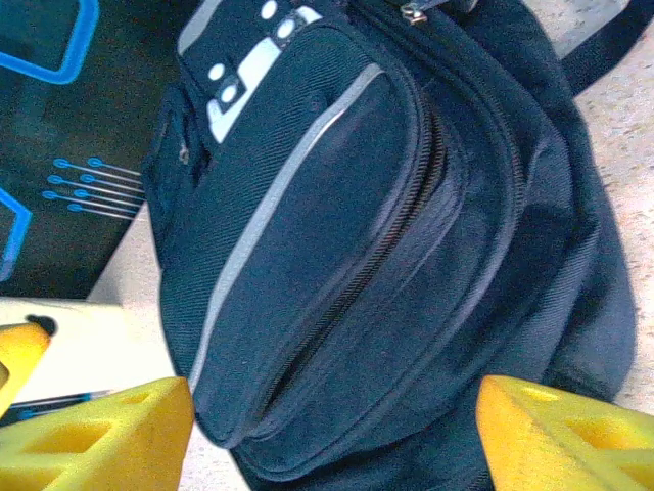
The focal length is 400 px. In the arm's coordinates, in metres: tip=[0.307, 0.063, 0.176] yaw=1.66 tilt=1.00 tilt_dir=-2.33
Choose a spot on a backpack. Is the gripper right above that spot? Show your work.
Backpack: pixel (384, 230)
Going straight down, the gripper lands at: (445, 381)
Offset right in the picture ≈ -0.024 m
Offset up in the picture ≈ 0.054 m
Picture right, in the arm's axes = (cos(yaw), sin(yaw)) = (cos(1.66), sin(1.66)) = (-0.089, 0.996)
Picture up, in the arm's axes = (-sin(yaw), cos(yaw)) = (-0.996, -0.089)
Move = offset right × picture right + offset up × picture up = -0.024 × (-0.089, 0.996) + 0.054 × (-0.996, -0.089) = (-0.052, -0.029) m
Goal = tip + move = (0.307, 0.063) + (-0.052, -0.029) = (0.255, 0.034) m
Length of the move = √((-0.052)² + (-0.029)²) = 0.060 m
Lined up (within 0.02 m)? 0.060 ≥ 0.02, so no
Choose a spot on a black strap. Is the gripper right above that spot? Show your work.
Black strap: pixel (591, 60)
Going straight down, the gripper lands at: (445, 381)
Offset right in the picture ≈ 0.036 m
Offset up in the picture ≈ 0.151 m
Picture right, in the arm's axes = (cos(yaw), sin(yaw)) = (cos(1.66), sin(1.66)) = (-0.089, 0.996)
Picture up, in the arm's axes = (-sin(yaw), cos(yaw)) = (-0.996, -0.089)
Move = offset right × picture right + offset up × picture up = 0.036 × (-0.089, 0.996) + 0.151 × (-0.996, -0.089) = (-0.154, 0.022) m
Goal = tip + move = (0.307, 0.063) + (-0.154, 0.022) = (0.153, 0.085) m
Length of the move = √((-0.154)² + 0.022²) = 0.156 m
Lined up (within 0.02 m)? 0.156 ≥ 0.02, so no
